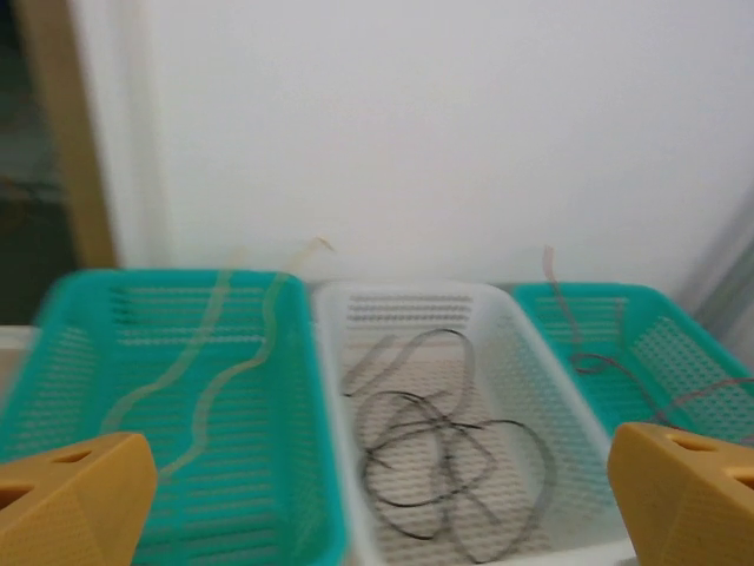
Relative to the gripper, is the teal basket at pixel (257, 500) on the left?
(A) Yes
(B) No
A
What is the remaining forward travel for the fingers to reach the teal basket at pixel (257, 500)?
(A) 42.5cm
(B) 22.8cm
(C) 12.2cm
(D) 6.5cm
B
Which way in the onboard image, up or down, gets the tool pointing at the teal basket at pixel (257, 500)?
(A) down
(B) up
A
